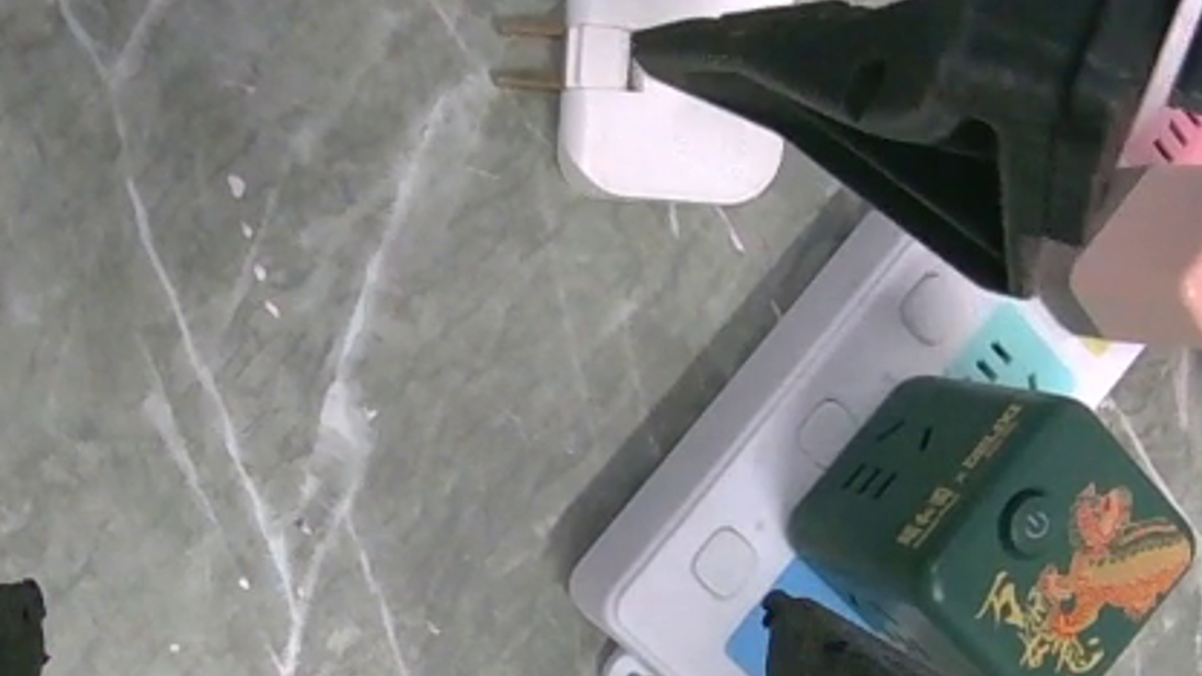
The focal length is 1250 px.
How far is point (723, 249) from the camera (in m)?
0.33
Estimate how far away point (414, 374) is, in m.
0.31
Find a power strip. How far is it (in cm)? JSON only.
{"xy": [891, 322], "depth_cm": 31.2}
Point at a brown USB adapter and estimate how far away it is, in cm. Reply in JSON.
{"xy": [1180, 270], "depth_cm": 28.1}
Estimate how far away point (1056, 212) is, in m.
0.15
